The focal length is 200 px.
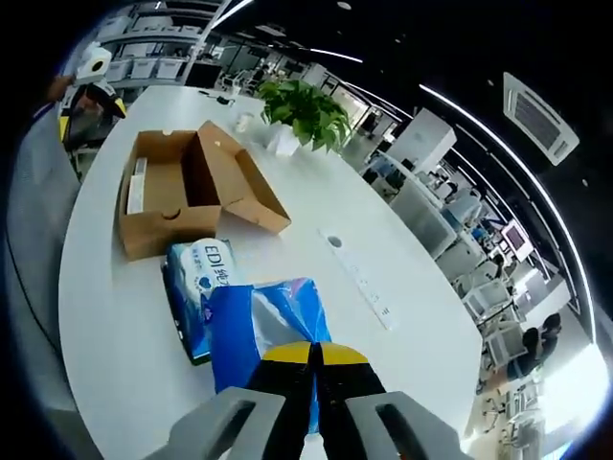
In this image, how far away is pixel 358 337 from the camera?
345mm

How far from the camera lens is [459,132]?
12.744ft

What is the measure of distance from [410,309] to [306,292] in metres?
0.453

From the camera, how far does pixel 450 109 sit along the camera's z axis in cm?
319.0

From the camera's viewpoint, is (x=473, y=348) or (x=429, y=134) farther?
(x=429, y=134)

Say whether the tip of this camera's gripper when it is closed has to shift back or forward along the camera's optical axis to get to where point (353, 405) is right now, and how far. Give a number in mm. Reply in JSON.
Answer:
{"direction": "back", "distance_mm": 76}

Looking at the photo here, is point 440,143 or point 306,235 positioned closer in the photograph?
point 306,235

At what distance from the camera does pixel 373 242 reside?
0.618 m

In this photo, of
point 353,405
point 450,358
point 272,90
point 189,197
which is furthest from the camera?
point 272,90

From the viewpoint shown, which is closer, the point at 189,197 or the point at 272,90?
the point at 189,197

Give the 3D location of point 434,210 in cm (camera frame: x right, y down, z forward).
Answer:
(61.2, -19.1, 90.5)

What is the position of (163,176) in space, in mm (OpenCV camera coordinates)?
(-340, -158, 337)

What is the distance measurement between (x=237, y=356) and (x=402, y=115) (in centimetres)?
685.2

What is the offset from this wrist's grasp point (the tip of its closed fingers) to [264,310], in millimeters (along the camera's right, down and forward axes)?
(-45, -13, 1)

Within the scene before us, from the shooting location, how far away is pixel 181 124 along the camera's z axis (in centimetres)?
52.6

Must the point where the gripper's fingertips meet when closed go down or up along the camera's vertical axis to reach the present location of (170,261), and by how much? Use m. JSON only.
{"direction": "up", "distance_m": 0.038}

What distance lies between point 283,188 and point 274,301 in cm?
47.4

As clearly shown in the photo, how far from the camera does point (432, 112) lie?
3.988 metres

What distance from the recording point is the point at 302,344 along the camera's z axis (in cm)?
10.2

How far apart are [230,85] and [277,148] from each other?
16.952 ft

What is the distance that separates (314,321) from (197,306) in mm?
133

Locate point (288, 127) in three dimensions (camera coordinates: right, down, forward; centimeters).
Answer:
(-9.3, -41.6, 61.3)

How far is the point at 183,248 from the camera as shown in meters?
0.215

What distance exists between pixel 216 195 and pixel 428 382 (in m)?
0.575

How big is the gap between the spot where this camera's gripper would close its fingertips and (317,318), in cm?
1.3

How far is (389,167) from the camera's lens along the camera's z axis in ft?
13.182

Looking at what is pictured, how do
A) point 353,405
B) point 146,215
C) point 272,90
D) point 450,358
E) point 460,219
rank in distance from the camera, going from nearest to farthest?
point 353,405 < point 146,215 < point 450,358 < point 272,90 < point 460,219
